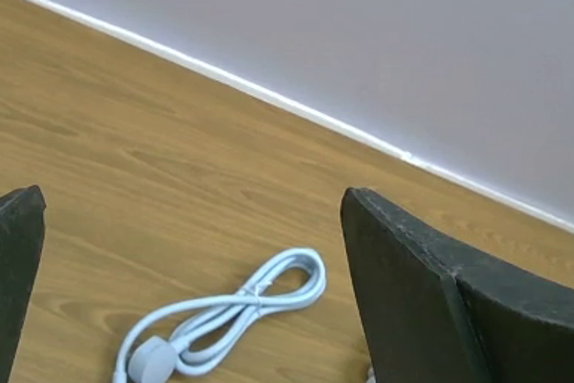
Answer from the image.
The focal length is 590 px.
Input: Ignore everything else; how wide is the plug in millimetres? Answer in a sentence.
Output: A gripper closing on the plug needs an opening of about 36mm.
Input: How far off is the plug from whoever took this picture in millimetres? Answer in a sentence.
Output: From the lens, the plug is about 419mm away.
